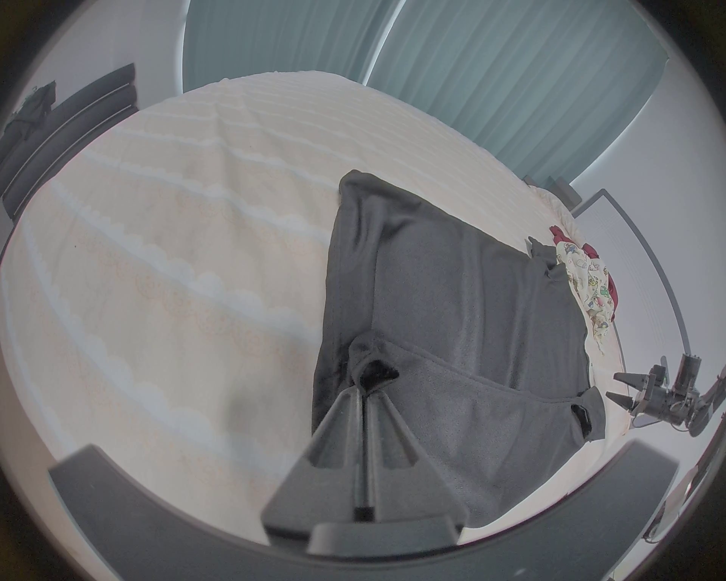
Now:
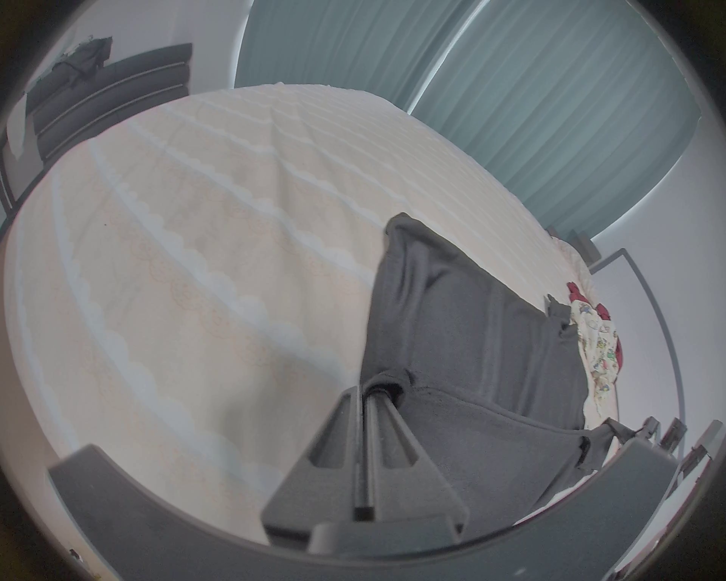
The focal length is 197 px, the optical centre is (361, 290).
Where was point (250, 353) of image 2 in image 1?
[211, 324]
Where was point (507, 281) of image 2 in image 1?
[481, 226]
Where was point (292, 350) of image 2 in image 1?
[251, 315]
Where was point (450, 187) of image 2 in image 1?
[410, 145]
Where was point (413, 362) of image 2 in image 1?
[381, 310]
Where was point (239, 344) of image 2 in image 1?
[200, 318]
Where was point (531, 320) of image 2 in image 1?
[513, 262]
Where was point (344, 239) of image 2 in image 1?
[295, 205]
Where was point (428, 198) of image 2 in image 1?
[386, 157]
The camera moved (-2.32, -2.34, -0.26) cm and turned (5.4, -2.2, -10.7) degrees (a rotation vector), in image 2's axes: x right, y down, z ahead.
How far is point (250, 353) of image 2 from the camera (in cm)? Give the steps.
Same point in image 1: (211, 324)
Lens distortion: too large to triangulate
Depth by eye ~ 10.3 cm
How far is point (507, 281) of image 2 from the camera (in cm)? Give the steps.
Same point in image 1: (481, 226)
Lens distortion: too large to triangulate
Depth by eye ~ 28.5 cm
